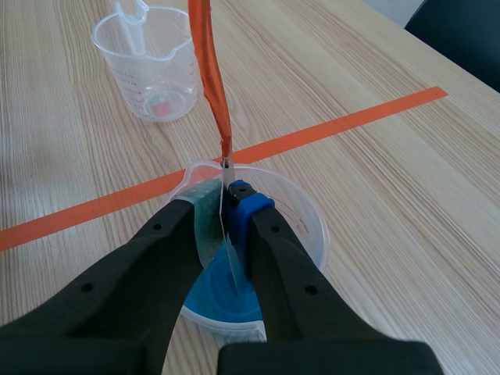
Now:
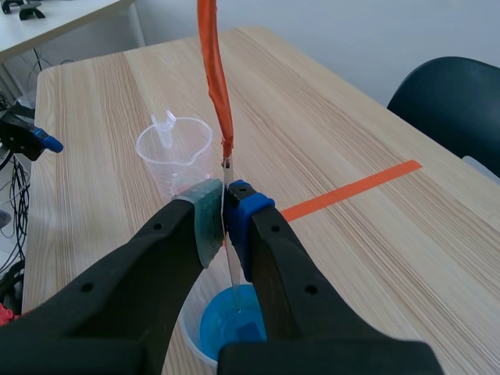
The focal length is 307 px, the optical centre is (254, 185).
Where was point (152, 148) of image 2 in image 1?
[117, 45]
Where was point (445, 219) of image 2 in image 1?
[477, 153]
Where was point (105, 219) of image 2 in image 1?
[55, 139]
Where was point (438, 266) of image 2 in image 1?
[471, 205]
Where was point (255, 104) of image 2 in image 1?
[249, 15]
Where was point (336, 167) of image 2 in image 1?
[347, 90]
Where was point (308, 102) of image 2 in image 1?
[312, 17]
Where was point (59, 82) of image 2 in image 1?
out of view
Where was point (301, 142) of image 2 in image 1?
[305, 60]
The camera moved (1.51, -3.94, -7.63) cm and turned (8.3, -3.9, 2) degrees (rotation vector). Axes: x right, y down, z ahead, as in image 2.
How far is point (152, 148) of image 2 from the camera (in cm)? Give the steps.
In image 1: (117, 45)
Lens distortion: small
Without the rotation = (117, 45) rotated by (-8.3, 3.9, -2) degrees = (144, 103)
Parallax in y = 103 - 148 = -45 px
Pixels from centre = 103 - 185 = -82 px
Depth = (focal length · move down - pixels from centre · move ahead) / parallax = (307 · (-3.94) - (-82) · (-7.63)) / (-45) = (-1209.58 - 625.66) / (-45) = -1835.24 / (-45) = 40.8 cm
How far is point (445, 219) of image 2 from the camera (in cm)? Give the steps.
In image 1: (477, 153)
Lens distortion: small
Without the rotation = (477, 153) rotated by (-8.3, 3.9, -2) degrees = (508, 189)
Parallax in x = 508 - 445 = 63 px
Pixels from centre = 508 - 254 = 254 px
Depth = (focal length · move right - pixels from centre · move ahead) / parallax = (307 · 1.51 - 254 · (-7.63)) / 63 = (463.57 - (-1938.02)) / 63 = 2401.59 / 63 = 38.1 cm
